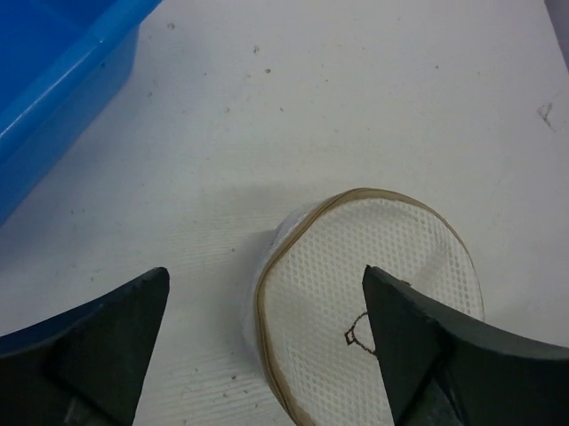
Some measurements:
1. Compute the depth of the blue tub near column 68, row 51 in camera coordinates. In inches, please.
7.6 in
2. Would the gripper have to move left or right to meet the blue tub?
left
